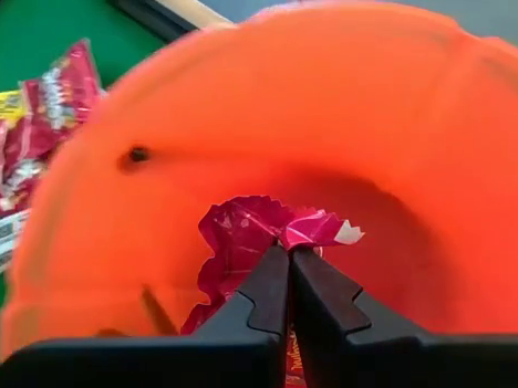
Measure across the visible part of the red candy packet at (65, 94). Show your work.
Real size ≈ 6.3 cm
Edges: (32, 120), (96, 71)
Size in pixels = sqrt((96 - 32)^2 + (120 - 71)^2) = 81 px
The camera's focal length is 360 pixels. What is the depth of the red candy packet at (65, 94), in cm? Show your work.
Depth = focal length * real size / size in pixels = 360 * 6.3 / 81 = 28.0 cm
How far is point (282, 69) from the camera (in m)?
0.132
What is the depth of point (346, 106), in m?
0.153
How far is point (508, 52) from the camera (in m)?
0.096
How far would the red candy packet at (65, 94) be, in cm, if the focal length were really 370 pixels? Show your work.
Depth = focal length * real size / size in pixels = 370 * 6.3 / 81 = 28.8 cm
